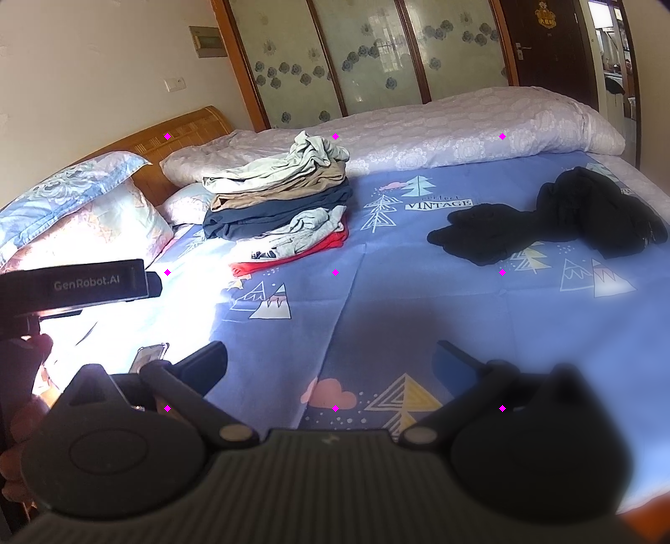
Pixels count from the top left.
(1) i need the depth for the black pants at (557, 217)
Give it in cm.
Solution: about 45.8 centimeters
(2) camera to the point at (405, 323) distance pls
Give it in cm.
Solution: about 43.5 centimeters
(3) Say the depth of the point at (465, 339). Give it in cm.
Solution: about 37.9 centimeters
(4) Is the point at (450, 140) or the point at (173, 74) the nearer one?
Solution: the point at (450, 140)
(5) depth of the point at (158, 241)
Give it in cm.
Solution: about 97.4 centimeters
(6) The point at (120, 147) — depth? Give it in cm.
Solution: about 112.7 centimeters
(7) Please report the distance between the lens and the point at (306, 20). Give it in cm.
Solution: about 174.8 centimeters
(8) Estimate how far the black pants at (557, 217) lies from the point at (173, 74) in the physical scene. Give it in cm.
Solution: about 204.3 centimeters
